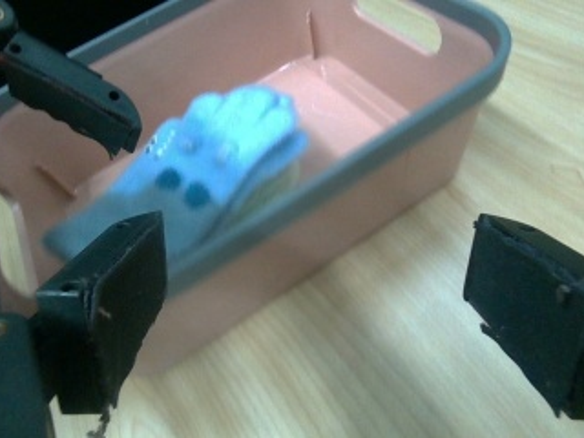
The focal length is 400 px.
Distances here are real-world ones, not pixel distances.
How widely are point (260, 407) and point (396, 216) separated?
132mm

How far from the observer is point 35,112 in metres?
0.253

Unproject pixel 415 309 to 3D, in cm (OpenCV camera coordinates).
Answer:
(6.5, 4.8, 21.2)

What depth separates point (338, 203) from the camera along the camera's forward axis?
0.185 m

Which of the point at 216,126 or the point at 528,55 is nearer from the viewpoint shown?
the point at 216,126

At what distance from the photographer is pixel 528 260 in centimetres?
7.4

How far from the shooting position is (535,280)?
0.240 feet

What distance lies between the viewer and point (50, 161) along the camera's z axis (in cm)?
27.5

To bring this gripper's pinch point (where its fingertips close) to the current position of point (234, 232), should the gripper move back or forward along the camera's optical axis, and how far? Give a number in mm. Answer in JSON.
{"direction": "forward", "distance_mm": 39}

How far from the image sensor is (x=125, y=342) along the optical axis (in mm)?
71

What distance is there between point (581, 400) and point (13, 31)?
156 mm

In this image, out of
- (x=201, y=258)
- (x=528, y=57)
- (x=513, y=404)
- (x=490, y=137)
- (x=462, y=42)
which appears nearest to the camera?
(x=201, y=258)

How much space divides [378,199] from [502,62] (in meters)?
0.082

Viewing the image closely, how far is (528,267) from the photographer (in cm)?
7.5

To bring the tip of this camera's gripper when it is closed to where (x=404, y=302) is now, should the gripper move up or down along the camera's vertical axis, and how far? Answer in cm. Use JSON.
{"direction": "down", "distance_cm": 3.8}

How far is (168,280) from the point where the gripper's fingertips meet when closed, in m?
0.063

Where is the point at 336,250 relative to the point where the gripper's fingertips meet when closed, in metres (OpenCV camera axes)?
(0.021, 0.012, 0.115)

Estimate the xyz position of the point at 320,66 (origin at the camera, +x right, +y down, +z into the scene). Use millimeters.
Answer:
(23, -127, 330)

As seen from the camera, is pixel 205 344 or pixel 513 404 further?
pixel 205 344

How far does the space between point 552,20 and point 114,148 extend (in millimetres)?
347

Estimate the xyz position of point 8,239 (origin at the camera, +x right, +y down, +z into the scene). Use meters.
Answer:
(-0.209, 0.016, 0.282)

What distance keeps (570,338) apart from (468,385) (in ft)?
0.464

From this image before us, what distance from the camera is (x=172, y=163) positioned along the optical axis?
0.204 meters

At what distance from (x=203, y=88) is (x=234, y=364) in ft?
0.688

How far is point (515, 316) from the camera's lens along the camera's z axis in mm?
79

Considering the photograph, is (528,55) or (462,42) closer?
(462,42)

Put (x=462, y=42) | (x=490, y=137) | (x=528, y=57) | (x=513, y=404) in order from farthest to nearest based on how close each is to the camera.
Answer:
(x=528, y=57) > (x=490, y=137) > (x=462, y=42) > (x=513, y=404)
